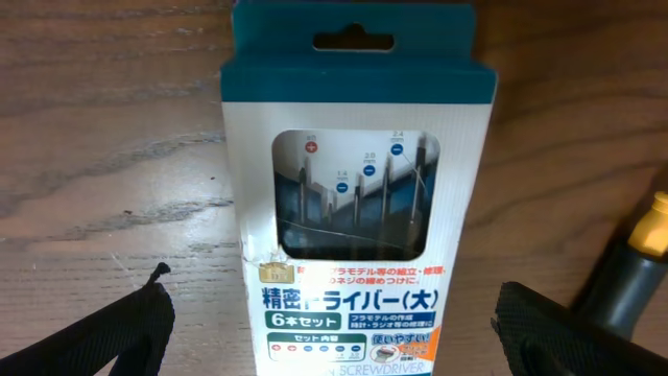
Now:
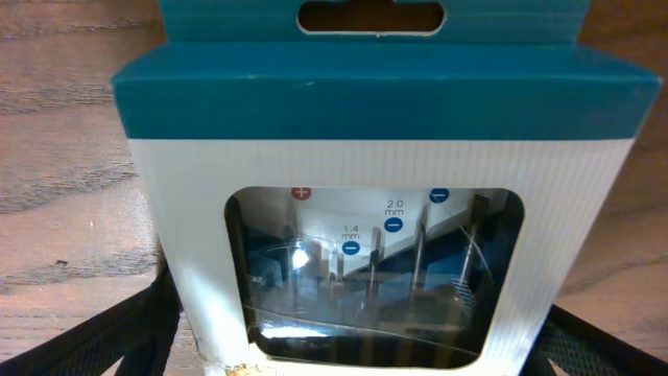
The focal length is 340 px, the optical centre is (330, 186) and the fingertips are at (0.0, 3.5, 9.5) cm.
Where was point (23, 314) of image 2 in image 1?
[93, 257]
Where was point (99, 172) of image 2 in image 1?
[164, 143]
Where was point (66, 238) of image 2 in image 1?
[134, 193]
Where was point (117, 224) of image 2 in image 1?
[171, 181]
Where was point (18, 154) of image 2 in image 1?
[113, 132]
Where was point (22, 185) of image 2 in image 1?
[111, 154]
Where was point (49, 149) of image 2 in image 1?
[134, 128]
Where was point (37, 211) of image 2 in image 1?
[117, 173]
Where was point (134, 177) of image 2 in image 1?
[186, 146]
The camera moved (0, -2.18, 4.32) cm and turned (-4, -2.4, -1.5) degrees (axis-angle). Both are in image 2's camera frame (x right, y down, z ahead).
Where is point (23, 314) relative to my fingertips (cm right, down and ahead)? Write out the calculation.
Match in image 1: (93, 257)
Lens distortion: small
With the camera's turn undone = (93, 257) rotated by (4, 2.4, 1.5) degrees = (115, 225)
Disparity in x = 115 - 23 = 92 px
Pixels from centre = 115 - 330 = -215 px
Depth = (focal length * move right - pixels from centre * move ahead) / disparity = (340 * 0 - (-215) * 4.32) / 92 = (0 - (-928.8)) / 92 = 928.8 / 92 = 10.1 cm
Right of the camera = (x - centre x) * depth / focal length = (23 - 330) * 10.1 / 340 = -9.1 cm
Down from the camera = (y - centre y) * depth / focal length = (314 - 186) * 10.1 / 340 = 3.8 cm
From the fingertips = (right, down, depth) - fingertips = (-9.1, 3.8, 10.1) - (0.0, 3.5, 9.5) = (-9.1, 0.3, 0.6) cm
Between the fingers? no
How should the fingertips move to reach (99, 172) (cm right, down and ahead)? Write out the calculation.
Match in image 1: (164, 143)
Lens distortion: small
With the camera's turn undone = (164, 143) rotated by (4, 2.4, 1.5) degrees = (181, 116)
Disparity in x = 181 - 99 = 82 px
Pixels from centre = 181 - 330 = -149 px
Depth = (focal length * move right - pixels from centre * move ahead) / disparity = (340 * 0 - (-149) * 4.32) / 82 = (0 - (-643.68)) / 82 = 643.68 / 82 = 7.8 cm
Right of the camera = (x - centre x) * depth / focal length = (99 - 330) * 7.8 / 340 = -5.3 cm
Down from the camera = (y - centre y) * depth / focal length = (172 - 186) * 7.8 / 340 = -0.3 cm
From the fingertips = (right, down, depth) - fingertips = (-5.3, -0.3, 7.8) - (0.0, 3.5, 9.5) = (-5.3, -3.8, -1.7) cm
Between the fingers? no
